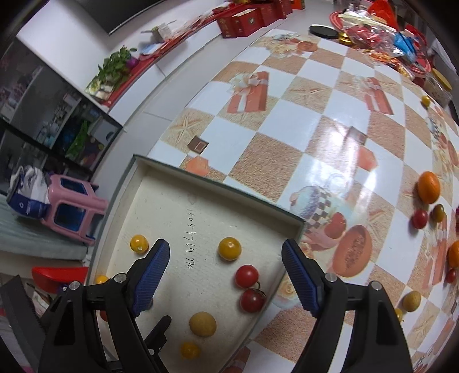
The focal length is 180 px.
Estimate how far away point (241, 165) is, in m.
0.196
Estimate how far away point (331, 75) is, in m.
0.196
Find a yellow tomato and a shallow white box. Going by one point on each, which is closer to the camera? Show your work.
Yellow tomato: at (230, 248), depth ≈ 14.9 cm
Shallow white box: at (137, 183), depth ≈ 22.2 cm
Compare the depths: 14.9 < 22.2
Answer: yellow tomato
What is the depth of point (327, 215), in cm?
15.2
